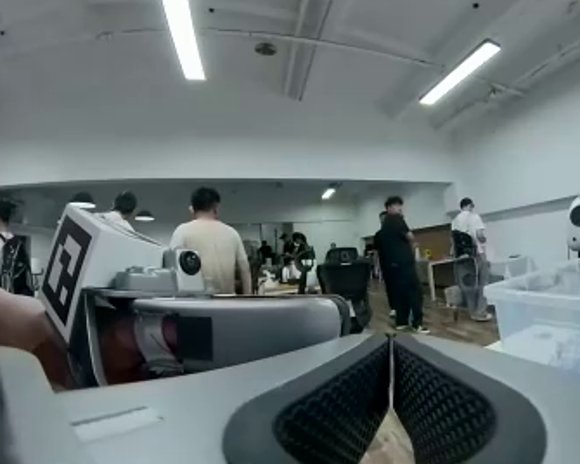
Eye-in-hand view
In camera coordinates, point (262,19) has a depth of 2.4 m.
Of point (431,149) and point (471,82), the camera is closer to point (471,82).
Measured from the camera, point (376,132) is 3.8 m away.
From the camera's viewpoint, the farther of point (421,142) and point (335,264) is point (421,142).
